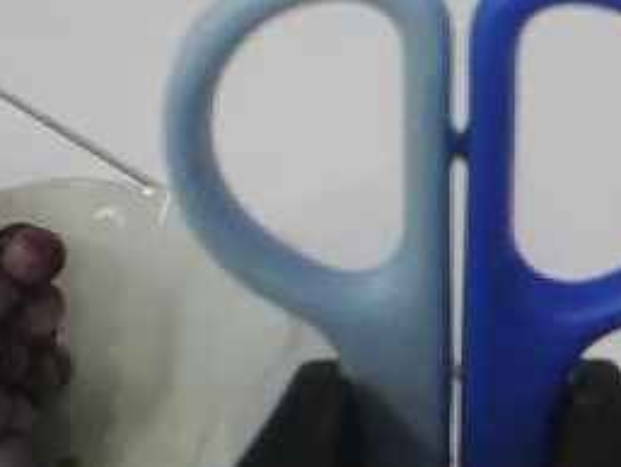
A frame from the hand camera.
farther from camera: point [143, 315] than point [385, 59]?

No.

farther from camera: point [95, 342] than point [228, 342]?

Yes.

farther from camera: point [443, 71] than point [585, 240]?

No.

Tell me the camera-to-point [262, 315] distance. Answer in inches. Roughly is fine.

14

